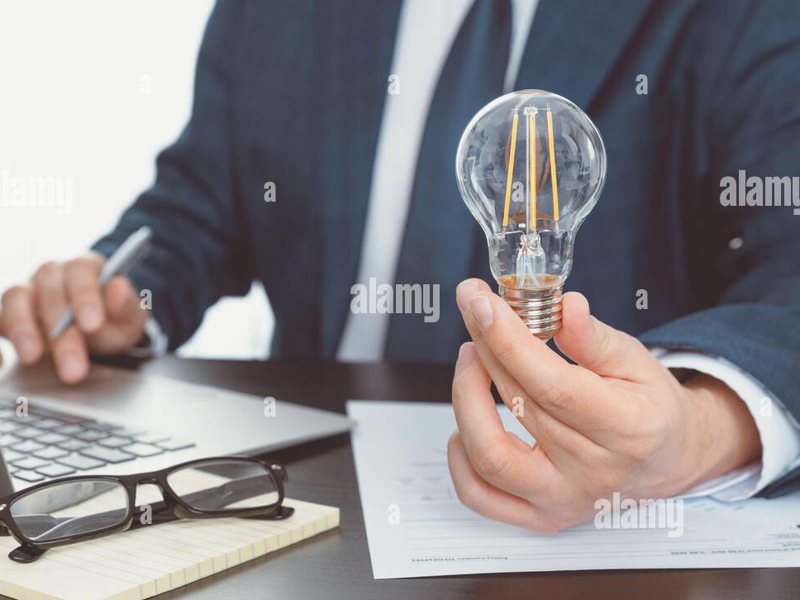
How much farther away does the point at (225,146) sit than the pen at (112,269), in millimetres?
In this image, the point at (225,146) is behind the pen at (112,269) by roughly 316 mm.
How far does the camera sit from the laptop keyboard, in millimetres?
The laptop keyboard lies at roughly 781 mm from the camera.
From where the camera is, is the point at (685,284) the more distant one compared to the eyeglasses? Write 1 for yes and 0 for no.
1
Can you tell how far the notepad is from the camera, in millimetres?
The distance from the camera to the notepad comes out to 613 mm.
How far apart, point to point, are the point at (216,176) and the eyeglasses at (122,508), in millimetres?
Taking depth into account, the point at (216,176) and the eyeglasses at (122,508) are 747 mm apart.
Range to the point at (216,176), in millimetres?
The point at (216,176) has a depth from the camera of 1360 mm.
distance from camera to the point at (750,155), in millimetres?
The point at (750,155) lies at roughly 1118 mm from the camera.
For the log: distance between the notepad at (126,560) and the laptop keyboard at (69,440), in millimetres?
The notepad at (126,560) and the laptop keyboard at (69,440) are 182 mm apart.
